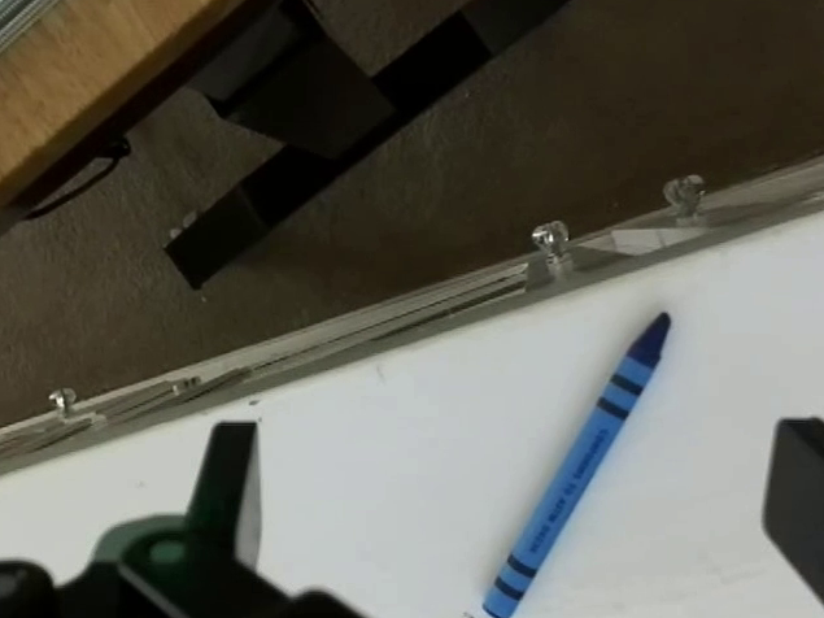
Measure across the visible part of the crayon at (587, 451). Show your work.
Real size ~ 8.7 cm
Endpoints: (492, 616), (667, 314)
Size in the image = sqrt((667 - 492)**2 + (616 - 314)**2) = 349 px
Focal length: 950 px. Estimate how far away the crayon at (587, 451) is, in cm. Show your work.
Depth = focal length * real size / size in the image = 950 * 8.7 / 349 = 23.7 cm
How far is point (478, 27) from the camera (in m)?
1.122
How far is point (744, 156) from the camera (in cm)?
113.8
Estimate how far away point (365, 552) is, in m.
0.252
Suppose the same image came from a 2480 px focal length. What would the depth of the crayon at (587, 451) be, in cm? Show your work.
Depth = focal length * real size / size in the image = 2480 * 8.7 / 349 = 61.8 cm
